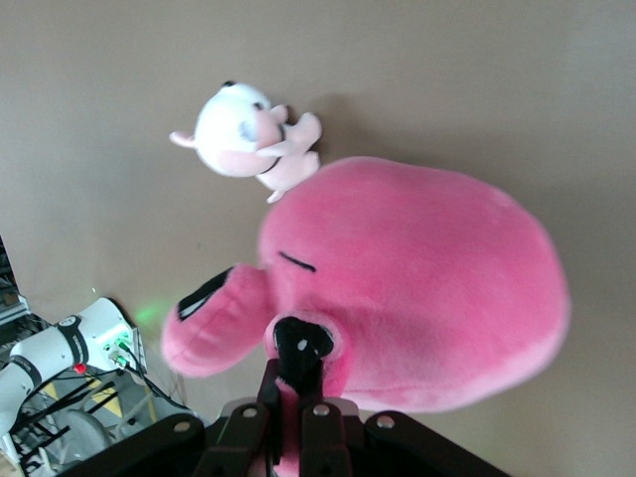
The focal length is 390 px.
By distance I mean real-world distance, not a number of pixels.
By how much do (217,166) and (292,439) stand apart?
0.40 m

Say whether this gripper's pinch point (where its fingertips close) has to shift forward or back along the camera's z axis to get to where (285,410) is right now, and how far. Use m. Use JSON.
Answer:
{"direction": "back", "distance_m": 0.036}

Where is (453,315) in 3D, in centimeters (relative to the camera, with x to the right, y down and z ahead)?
(5.4, 3.0, 15.5)

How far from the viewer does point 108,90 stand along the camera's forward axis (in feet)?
2.57

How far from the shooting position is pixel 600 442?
19.44 inches

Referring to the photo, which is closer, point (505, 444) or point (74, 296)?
point (505, 444)

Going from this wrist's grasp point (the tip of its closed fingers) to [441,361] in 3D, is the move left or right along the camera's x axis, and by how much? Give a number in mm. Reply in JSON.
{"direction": "right", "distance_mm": 59}

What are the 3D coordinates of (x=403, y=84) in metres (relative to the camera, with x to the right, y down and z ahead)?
(0.104, -0.194, 0.478)

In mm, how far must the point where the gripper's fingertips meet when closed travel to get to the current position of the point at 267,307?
33

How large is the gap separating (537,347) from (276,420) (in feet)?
0.37

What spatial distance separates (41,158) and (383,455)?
1.23 metres

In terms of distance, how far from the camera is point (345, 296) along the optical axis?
6.19 inches

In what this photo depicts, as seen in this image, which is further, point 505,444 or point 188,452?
point 505,444

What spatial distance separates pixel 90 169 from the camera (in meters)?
0.91

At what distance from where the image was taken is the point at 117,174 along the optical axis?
2.816 feet

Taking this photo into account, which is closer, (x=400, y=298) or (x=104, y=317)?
(x=400, y=298)

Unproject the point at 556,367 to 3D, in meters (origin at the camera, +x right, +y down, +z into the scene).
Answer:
(0.304, 0.164, 0.492)

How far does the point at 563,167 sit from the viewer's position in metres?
0.42

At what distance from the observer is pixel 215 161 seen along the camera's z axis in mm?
459

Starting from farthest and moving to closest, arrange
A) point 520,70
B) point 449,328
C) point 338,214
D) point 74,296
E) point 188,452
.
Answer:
point 74,296, point 520,70, point 338,214, point 449,328, point 188,452

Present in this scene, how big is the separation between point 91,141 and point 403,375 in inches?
37.40

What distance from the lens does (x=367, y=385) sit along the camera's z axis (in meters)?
0.15

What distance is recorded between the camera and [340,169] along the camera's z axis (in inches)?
8.08

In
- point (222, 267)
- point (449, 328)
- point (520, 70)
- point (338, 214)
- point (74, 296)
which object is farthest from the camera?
point (74, 296)

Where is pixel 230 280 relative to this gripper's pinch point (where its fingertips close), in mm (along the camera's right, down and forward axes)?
(-30, -42, 8)

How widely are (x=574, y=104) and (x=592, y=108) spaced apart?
0.66 inches

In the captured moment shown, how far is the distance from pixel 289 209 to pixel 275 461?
0.11 metres
